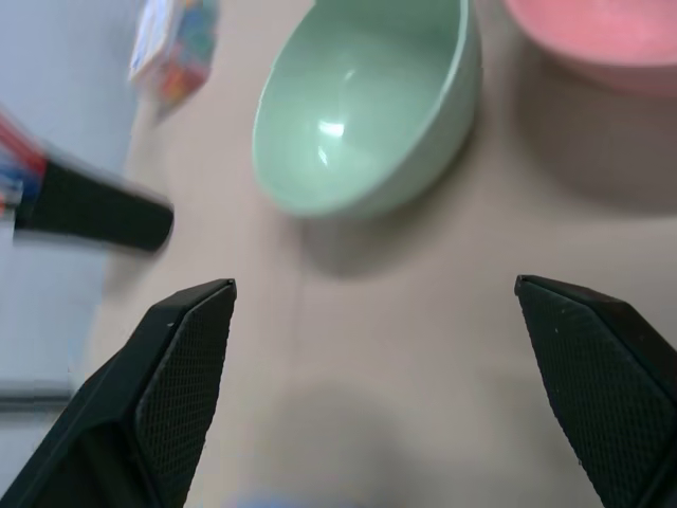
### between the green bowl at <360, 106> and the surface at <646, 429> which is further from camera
the green bowl at <360, 106>

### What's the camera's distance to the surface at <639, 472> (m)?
roughly 0.062 metres

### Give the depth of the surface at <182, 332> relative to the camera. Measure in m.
roughly 0.071 metres

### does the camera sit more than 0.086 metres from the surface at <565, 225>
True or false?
true

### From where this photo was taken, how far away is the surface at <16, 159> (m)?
roughly 0.380 metres

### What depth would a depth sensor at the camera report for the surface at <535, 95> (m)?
roughly 0.186 metres

